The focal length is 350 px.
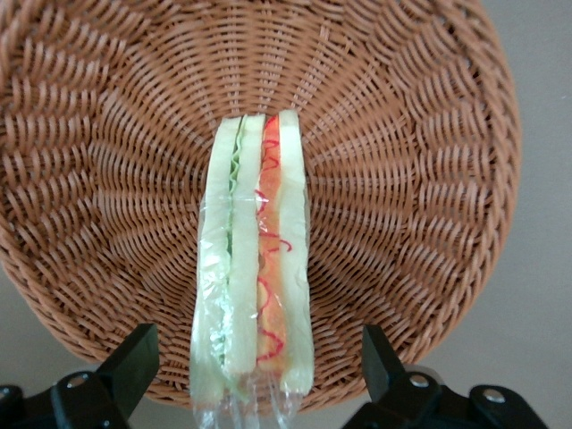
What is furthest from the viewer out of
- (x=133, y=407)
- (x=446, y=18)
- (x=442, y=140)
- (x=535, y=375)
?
(x=535, y=375)

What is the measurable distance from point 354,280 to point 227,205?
0.12 metres

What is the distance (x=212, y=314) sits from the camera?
0.14 meters

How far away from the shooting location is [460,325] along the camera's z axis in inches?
10.38

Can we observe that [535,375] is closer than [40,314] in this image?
No

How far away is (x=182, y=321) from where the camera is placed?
0.819 ft

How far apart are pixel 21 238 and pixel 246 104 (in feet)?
0.51

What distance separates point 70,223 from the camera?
0.730ft

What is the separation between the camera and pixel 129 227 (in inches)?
9.25

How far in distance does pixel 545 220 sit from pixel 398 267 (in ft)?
0.36

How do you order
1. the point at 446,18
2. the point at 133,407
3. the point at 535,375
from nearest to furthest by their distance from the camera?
1. the point at 133,407
2. the point at 446,18
3. the point at 535,375

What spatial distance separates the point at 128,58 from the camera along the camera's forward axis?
212mm

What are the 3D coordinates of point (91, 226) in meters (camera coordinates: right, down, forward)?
(-0.135, 0.005, 0.237)

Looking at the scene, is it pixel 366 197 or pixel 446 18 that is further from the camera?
pixel 366 197

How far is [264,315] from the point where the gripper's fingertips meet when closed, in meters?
0.03

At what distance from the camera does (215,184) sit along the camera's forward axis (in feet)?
0.56

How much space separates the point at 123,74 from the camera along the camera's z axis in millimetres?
214

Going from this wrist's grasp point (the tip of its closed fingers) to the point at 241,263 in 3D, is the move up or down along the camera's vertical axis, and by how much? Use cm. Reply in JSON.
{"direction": "up", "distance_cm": 3.3}

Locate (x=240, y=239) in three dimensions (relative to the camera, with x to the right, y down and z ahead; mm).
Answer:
(-21, 9, 155)

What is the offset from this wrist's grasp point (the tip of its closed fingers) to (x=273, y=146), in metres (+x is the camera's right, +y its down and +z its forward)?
(0.004, -0.090, 0.017)

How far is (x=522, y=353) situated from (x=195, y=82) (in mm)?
312

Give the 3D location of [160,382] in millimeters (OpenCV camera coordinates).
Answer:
(-83, 106, 224)

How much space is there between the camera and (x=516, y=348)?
0.27m

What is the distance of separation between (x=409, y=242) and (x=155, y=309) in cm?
18.6

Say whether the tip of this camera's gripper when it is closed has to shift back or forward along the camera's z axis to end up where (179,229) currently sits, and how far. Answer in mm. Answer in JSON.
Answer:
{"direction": "forward", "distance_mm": 72}

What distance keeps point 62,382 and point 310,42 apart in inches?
8.01

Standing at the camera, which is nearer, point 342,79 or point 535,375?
point 342,79
